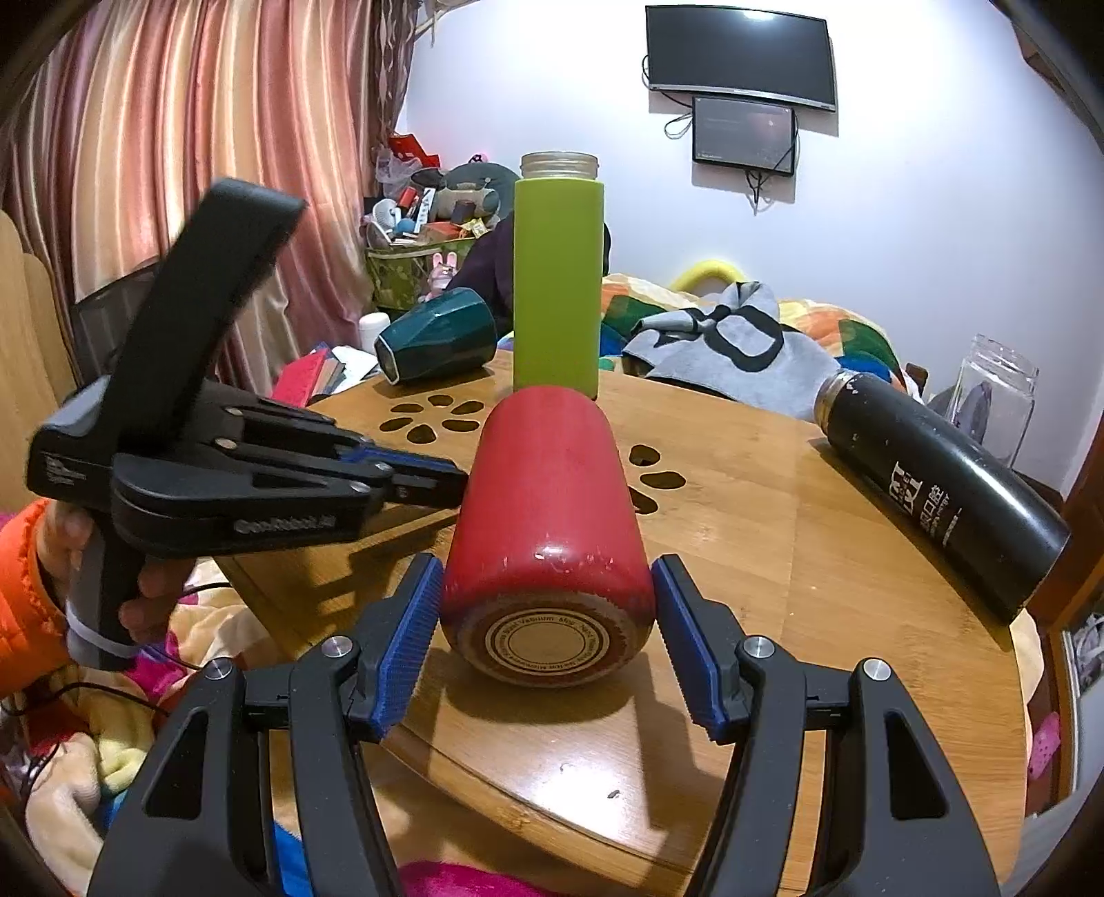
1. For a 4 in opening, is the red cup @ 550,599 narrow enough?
yep
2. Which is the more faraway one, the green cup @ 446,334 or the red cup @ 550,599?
the green cup
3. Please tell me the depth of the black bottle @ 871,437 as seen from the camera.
20.5 cm
